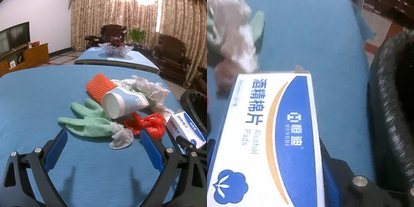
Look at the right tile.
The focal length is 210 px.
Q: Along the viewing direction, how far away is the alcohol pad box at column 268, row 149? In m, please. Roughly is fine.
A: about 0.10 m
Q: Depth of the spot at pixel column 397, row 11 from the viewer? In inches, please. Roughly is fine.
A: about 66 in
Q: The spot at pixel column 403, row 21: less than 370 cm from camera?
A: yep
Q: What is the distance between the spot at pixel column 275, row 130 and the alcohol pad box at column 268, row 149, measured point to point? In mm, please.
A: about 13 mm
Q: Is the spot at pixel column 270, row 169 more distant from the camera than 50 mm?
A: yep
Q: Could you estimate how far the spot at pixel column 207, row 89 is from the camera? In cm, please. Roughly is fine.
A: about 17 cm
